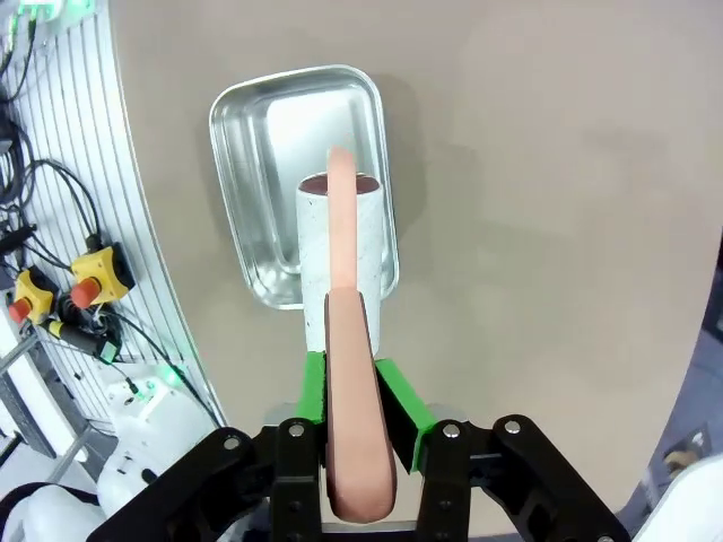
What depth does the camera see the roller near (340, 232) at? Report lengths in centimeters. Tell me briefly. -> Roughly 17.4 cm from the viewpoint.
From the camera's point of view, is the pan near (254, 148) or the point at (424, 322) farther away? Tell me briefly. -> The point at (424, 322) is deeper.
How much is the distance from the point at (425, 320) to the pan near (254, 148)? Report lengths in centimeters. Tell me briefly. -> approx 22.6 cm
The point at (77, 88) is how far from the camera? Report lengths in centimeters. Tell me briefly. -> Roughly 46.3 cm from the viewpoint.
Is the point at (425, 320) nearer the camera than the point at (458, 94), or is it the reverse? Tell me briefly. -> The point at (458, 94).
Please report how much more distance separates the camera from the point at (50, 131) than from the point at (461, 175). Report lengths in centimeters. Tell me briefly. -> Close to 16.5 cm.
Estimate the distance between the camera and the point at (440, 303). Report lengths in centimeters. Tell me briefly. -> Approximately 38.7 cm.
